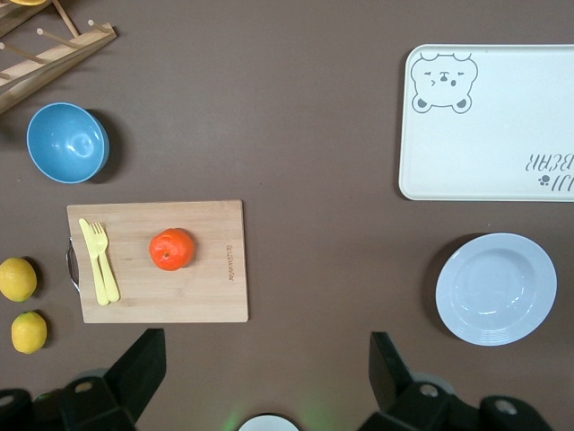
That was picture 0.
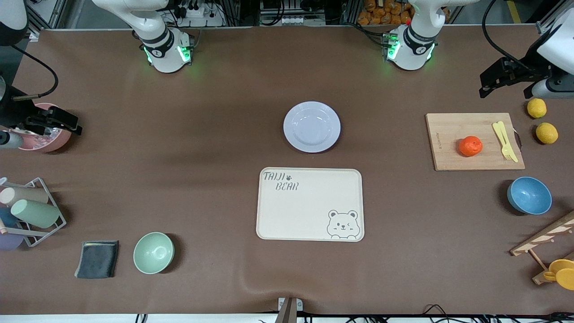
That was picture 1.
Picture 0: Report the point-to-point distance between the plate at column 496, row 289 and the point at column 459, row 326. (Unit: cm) Roughly 10.4 centimeters
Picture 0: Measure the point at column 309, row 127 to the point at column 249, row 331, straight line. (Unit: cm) Roughly 41.4 centimeters
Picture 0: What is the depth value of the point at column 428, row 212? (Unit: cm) Roughly 64.9 centimeters
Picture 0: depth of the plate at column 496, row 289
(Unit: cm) Roughly 66.7 centimeters
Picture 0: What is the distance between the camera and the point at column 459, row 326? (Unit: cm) Roughly 66.3 centimeters
